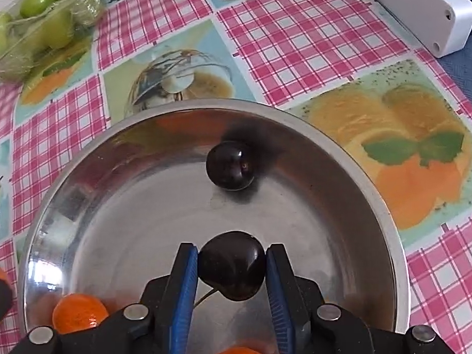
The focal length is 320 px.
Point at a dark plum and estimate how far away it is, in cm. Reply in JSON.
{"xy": [232, 260], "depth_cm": 11.5}
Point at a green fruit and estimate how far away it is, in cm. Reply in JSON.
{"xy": [36, 1], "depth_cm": 29.4}
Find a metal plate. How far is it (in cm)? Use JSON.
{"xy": [137, 195], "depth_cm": 21.1}
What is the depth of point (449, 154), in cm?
16.5
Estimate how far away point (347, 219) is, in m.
0.154
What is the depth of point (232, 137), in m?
0.192
